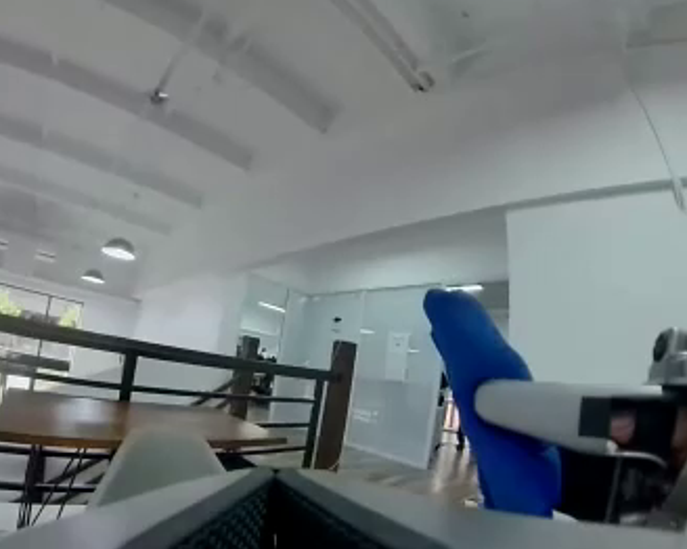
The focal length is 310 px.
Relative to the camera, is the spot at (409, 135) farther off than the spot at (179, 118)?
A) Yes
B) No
B
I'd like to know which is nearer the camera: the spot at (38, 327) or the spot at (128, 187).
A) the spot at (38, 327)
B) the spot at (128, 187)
A
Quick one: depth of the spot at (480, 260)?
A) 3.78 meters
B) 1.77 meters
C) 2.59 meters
A
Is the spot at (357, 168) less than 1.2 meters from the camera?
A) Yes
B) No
B
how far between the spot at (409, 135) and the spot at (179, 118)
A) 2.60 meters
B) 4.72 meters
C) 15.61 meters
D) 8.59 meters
A
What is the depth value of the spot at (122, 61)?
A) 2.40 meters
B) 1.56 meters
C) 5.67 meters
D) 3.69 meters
A
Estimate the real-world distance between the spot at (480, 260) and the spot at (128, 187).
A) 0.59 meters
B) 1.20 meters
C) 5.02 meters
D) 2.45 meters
C
